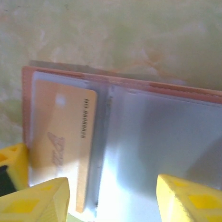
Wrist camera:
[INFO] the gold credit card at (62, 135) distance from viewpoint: 12.5cm
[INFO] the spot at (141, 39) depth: 10.3cm
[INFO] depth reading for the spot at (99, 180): 11.7cm
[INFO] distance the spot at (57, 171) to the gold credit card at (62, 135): 2.8cm
